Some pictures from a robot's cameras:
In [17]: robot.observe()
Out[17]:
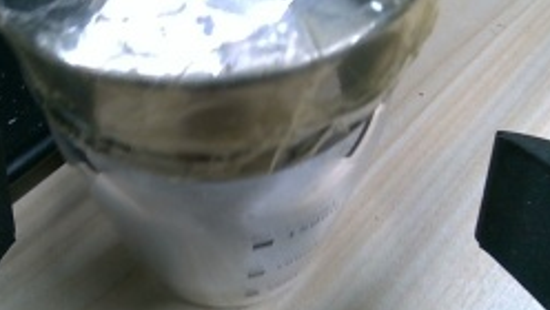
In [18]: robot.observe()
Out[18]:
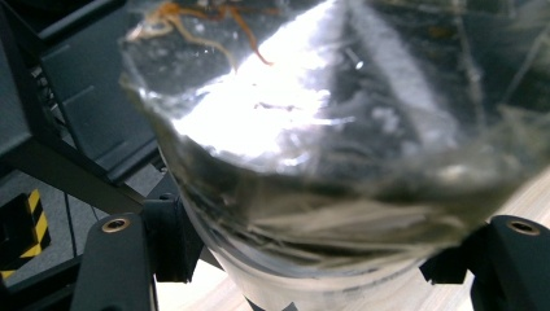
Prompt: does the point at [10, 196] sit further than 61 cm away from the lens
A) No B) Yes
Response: B

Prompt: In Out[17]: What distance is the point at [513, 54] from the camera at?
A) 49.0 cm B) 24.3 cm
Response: B

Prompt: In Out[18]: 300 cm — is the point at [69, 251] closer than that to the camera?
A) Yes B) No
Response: A

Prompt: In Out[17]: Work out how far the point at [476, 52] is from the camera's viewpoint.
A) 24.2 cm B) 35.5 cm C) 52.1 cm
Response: A

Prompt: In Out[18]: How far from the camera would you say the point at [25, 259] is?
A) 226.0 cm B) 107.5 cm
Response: B

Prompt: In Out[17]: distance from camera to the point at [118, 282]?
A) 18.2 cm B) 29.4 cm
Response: A

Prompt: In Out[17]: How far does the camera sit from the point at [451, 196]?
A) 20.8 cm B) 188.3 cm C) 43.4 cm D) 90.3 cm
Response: A

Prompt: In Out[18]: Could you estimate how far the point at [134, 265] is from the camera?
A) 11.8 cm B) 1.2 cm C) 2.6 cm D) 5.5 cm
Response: D

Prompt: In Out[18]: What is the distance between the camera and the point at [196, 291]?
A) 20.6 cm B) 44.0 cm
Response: B

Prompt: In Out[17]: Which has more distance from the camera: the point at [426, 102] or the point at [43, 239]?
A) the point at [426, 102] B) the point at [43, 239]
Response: A

